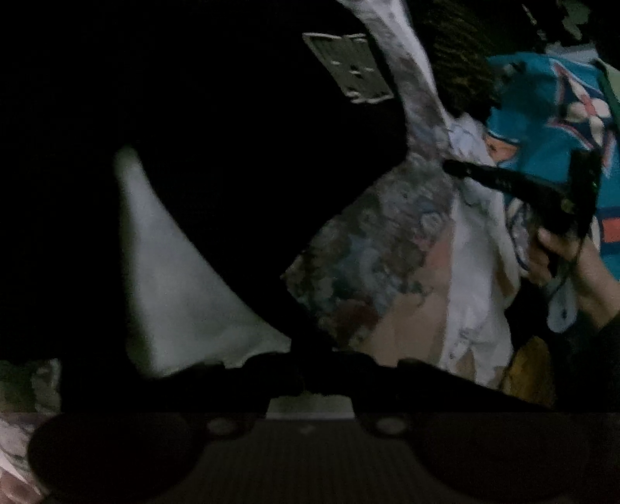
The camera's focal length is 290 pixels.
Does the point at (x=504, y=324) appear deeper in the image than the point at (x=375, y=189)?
yes
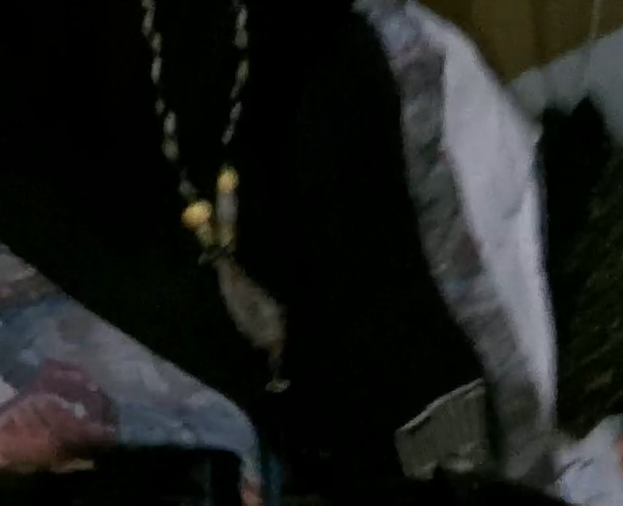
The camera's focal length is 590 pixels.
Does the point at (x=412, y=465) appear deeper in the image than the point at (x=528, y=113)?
no
